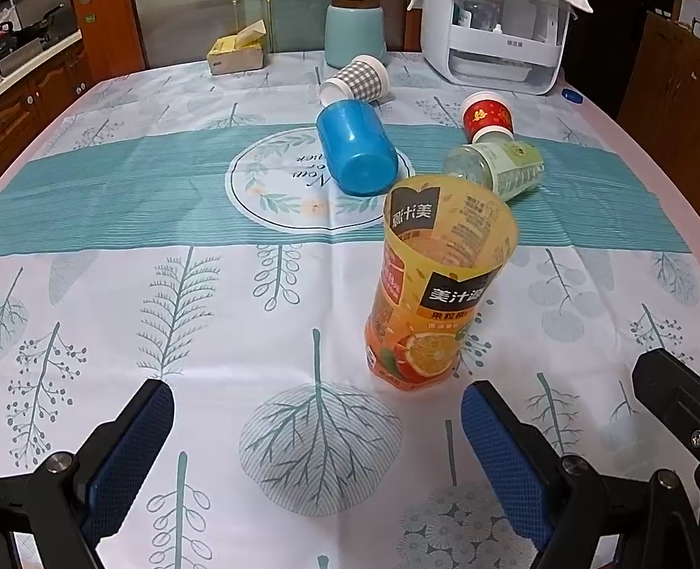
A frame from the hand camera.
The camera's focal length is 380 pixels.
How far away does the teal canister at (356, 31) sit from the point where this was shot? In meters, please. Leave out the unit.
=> 0.547
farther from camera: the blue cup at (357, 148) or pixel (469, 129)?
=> pixel (469, 129)
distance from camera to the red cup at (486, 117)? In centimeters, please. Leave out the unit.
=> 39.6
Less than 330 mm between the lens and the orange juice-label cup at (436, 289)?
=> yes
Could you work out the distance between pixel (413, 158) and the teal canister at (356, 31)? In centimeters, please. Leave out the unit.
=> 31.9
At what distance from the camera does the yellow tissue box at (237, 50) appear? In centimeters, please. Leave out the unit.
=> 57.3
